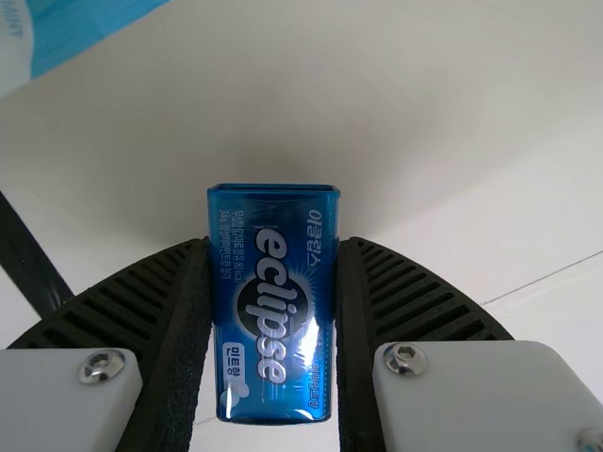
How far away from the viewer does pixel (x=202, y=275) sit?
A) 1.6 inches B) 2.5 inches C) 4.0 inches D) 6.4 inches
C) 4.0 inches
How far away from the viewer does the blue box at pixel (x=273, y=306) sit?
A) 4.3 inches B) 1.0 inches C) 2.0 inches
A) 4.3 inches
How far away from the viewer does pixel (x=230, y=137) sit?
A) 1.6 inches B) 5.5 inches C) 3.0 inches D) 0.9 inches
B) 5.5 inches
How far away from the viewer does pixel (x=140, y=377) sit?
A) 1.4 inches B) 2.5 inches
B) 2.5 inches
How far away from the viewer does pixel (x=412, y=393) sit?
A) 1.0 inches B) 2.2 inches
B) 2.2 inches
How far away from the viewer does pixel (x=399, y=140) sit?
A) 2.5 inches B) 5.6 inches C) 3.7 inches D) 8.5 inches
B) 5.6 inches
